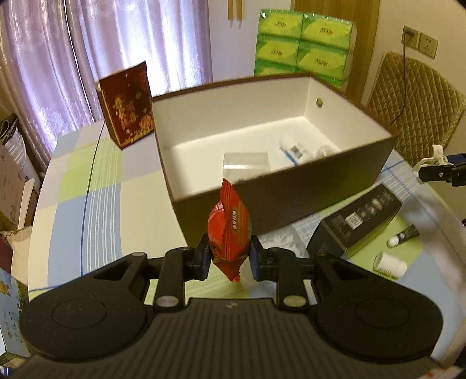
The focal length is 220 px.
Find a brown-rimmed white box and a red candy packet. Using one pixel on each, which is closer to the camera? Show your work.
Brown-rimmed white box: pixel (203, 123), depth ~ 41.0 cm
Red candy packet: pixel (229, 224), depth ~ 11.6 cm
Comparison: 11.6 < 41.0
Closer: red candy packet
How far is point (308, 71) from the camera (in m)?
0.491
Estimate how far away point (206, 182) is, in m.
0.355
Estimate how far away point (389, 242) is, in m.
0.255
